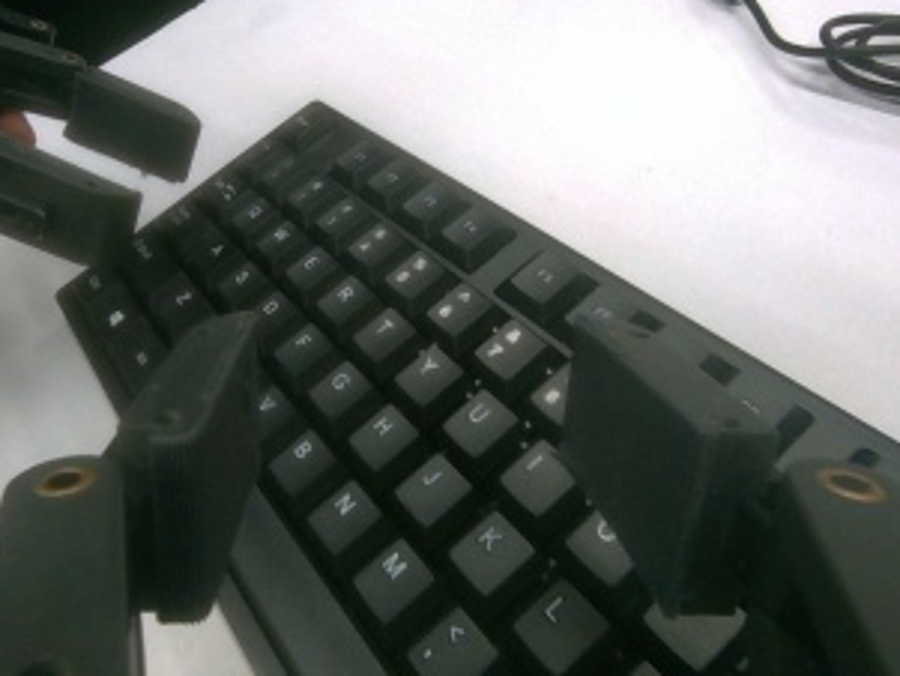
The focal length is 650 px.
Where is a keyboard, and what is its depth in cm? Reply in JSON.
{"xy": [432, 560], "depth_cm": 14.2}
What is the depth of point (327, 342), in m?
0.18
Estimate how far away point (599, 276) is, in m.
0.17
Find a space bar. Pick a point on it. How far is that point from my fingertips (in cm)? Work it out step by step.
Where the fingertips would meet: pixel (406, 355), depth ~ 11.2 cm
Space bar: pixel (309, 629), depth ~ 13.9 cm
Forward = object depth - fingertip depth = 13.9 - 11.2 = 2.7 cm
Right of the fingertips ~ -1.9 cm
Down from the fingertips ~ 6.0 cm
Distance = sqrt(forward**2 + right**2 + down**2) = sqrt(2.7**2 + (-1.9)**2 + 6.0**2) = 6.8 cm
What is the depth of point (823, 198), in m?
0.19
